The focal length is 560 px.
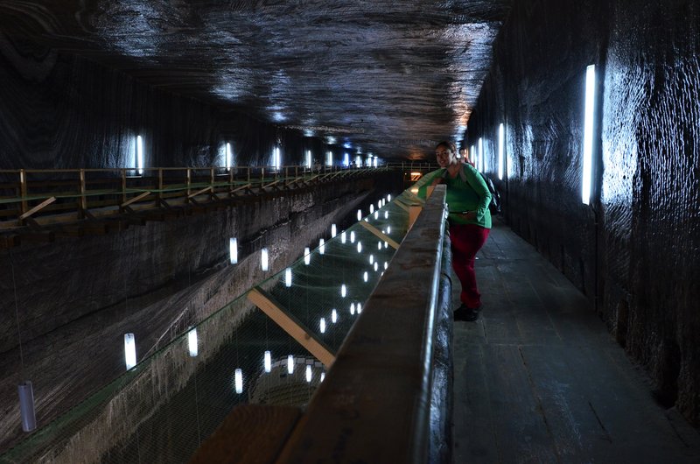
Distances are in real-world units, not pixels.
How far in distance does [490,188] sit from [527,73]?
405 centimetres

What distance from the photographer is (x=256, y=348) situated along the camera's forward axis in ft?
8.51

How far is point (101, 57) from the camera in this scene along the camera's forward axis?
14156mm

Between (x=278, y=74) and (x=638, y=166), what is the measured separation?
45.1ft

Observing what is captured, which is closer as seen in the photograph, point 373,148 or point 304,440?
point 304,440

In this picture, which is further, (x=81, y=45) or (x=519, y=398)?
(x=81, y=45)

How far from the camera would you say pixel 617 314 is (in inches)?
160

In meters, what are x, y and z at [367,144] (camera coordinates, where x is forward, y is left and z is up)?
(45.84, -1.47, 7.15)

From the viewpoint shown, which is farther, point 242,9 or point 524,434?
point 242,9

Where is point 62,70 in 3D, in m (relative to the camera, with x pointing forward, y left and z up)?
(13.52, 6.96, 3.91)

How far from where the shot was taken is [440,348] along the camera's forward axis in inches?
81.4

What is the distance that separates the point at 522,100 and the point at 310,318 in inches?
308

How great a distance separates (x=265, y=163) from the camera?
103ft

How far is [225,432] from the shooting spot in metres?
0.89

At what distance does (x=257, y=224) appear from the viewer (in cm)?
1750

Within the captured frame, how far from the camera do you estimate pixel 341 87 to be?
18.1 m

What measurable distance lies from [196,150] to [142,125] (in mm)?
4559

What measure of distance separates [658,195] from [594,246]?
66.3 inches

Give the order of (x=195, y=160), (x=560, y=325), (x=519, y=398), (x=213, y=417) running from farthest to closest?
(x=195, y=160), (x=560, y=325), (x=519, y=398), (x=213, y=417)

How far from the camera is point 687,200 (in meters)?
2.81

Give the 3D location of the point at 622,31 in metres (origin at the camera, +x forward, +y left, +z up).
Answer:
(3.89, -1.90, 1.40)

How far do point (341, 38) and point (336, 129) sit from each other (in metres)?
21.2

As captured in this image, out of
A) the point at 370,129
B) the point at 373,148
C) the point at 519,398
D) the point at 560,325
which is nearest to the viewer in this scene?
the point at 519,398
